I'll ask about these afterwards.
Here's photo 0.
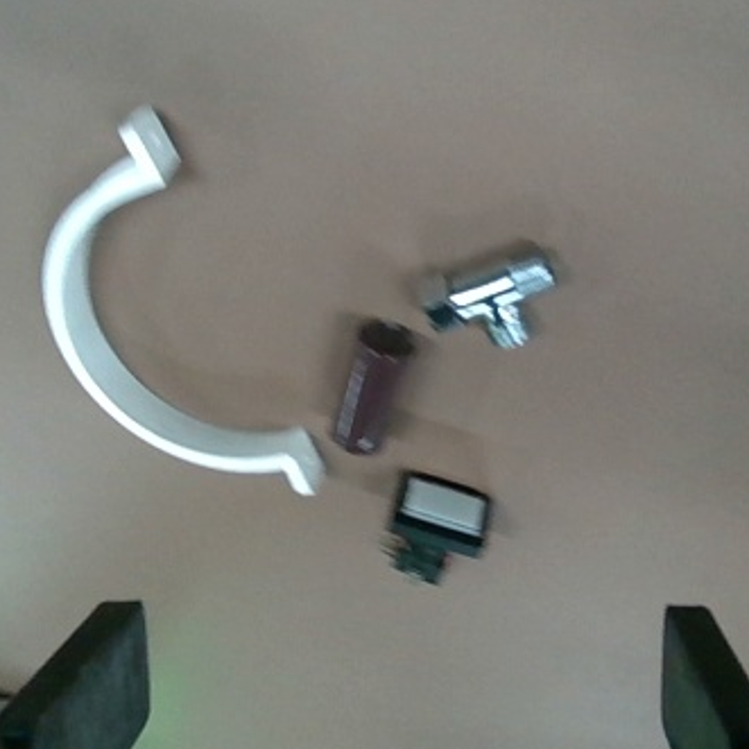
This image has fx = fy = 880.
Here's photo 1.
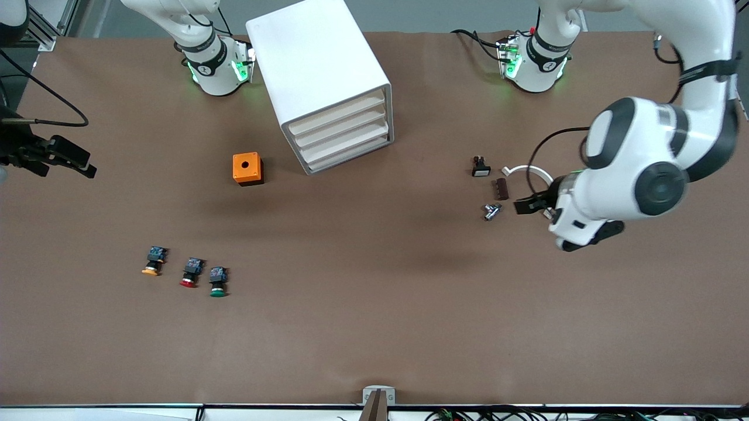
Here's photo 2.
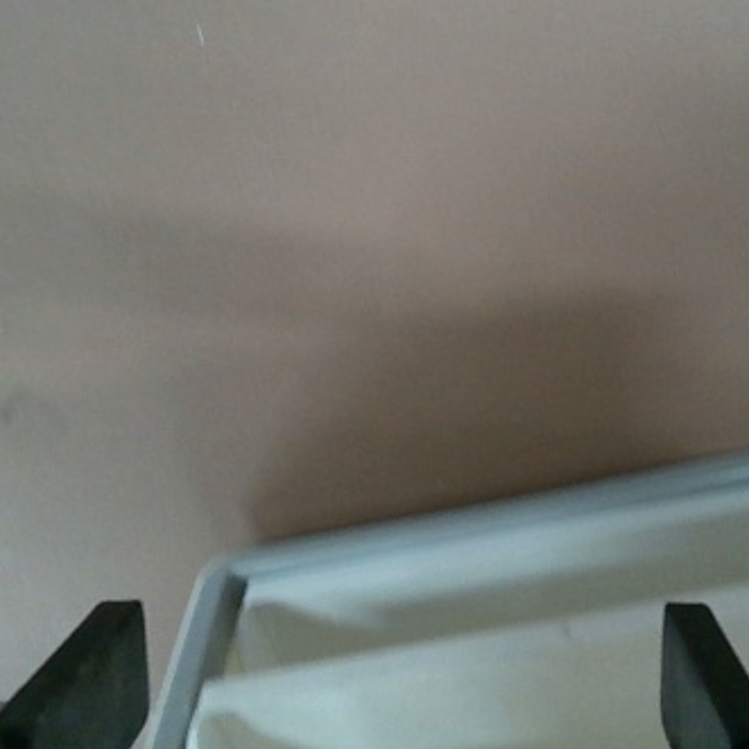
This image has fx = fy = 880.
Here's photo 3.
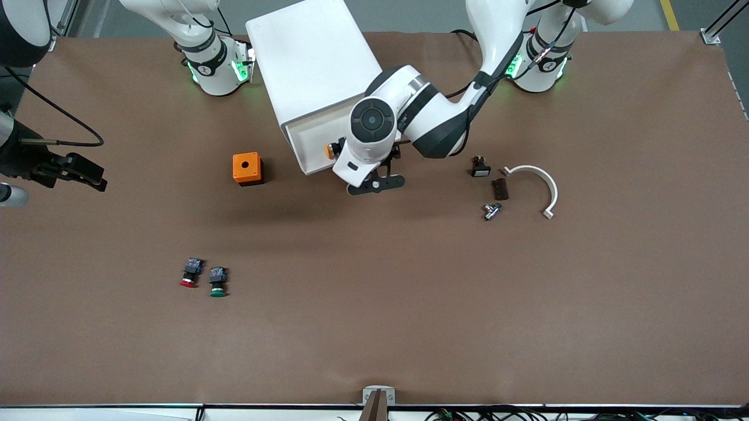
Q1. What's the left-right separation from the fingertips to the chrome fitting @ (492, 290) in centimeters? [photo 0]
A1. 2.4 cm right

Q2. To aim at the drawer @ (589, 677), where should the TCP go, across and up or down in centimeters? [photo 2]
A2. 5.4 cm right and 6.9 cm down

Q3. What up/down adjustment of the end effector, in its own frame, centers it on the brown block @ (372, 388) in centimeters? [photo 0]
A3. 1.0 cm up

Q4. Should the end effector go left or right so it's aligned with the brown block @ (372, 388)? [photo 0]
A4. left

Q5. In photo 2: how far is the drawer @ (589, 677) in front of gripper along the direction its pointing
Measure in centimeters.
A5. 12.6 cm

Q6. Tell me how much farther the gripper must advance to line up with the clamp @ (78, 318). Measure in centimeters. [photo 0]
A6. 26.2 cm

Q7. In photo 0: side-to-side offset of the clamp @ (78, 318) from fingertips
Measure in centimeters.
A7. 17.5 cm left

